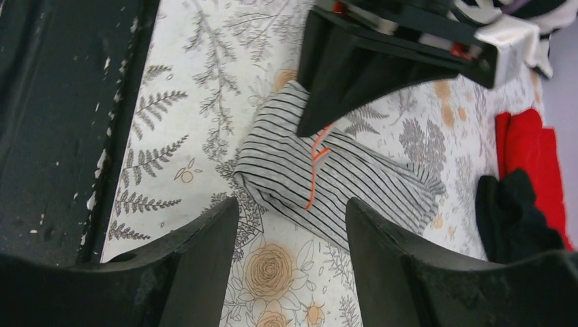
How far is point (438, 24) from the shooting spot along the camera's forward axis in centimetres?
16.5

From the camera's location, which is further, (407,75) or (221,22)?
(221,22)

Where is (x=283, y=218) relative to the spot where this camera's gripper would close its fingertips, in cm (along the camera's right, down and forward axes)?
(-0.5, 2.1, 7.7)

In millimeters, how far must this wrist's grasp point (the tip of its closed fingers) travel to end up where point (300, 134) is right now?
78

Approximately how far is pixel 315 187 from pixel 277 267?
0.218 ft

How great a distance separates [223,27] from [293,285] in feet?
0.667

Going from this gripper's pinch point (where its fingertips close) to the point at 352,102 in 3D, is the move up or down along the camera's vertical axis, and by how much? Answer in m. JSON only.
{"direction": "up", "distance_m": 0.063}

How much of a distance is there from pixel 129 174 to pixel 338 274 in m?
0.178

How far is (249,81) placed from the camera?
22.9cm

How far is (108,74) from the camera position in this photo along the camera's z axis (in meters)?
0.176

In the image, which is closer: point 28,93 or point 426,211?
point 28,93

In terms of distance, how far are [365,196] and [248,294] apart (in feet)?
0.397

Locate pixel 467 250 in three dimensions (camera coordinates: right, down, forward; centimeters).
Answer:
(21.8, 10.3, 36.2)

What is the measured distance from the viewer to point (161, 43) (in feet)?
0.642

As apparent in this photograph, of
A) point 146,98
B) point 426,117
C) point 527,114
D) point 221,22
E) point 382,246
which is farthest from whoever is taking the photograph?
point 527,114

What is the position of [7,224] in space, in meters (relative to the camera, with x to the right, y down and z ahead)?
(-0.138, 0.028, 0.142)

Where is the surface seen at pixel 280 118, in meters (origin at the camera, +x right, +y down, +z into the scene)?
(-0.008, -0.035, 0.213)

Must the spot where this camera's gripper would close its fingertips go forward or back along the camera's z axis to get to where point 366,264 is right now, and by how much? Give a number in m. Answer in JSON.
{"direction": "back", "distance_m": 0.043}

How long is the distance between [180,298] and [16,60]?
0.539 ft

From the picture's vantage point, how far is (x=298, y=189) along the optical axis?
20.4 cm

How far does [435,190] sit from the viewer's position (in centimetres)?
32.2

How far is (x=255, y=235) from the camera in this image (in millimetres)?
213

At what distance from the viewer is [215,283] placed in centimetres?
11.0

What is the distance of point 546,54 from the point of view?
587 mm

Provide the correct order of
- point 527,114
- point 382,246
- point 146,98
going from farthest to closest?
point 527,114 > point 146,98 > point 382,246

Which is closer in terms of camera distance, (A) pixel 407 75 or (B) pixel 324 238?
(A) pixel 407 75

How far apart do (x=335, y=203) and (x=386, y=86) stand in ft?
0.311
